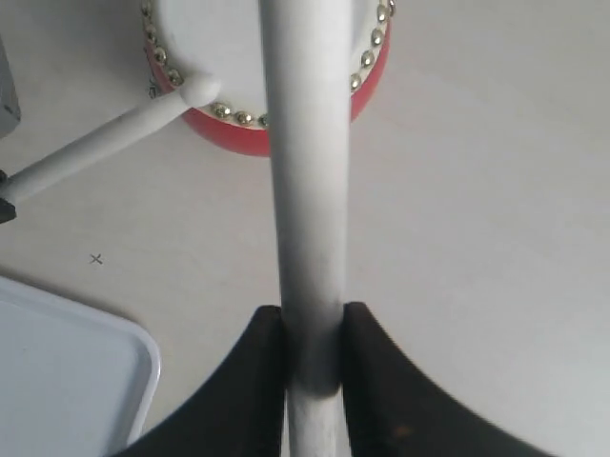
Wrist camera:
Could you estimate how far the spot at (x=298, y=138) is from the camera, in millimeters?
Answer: 85 mm
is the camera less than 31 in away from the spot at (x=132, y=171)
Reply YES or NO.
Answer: YES
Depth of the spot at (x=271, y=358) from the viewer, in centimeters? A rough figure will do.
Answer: 9 cm
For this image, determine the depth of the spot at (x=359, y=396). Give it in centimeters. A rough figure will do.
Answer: 9 cm
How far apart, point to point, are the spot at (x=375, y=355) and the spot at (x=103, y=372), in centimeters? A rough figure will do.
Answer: 29 cm
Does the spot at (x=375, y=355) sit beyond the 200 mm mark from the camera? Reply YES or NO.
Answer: NO
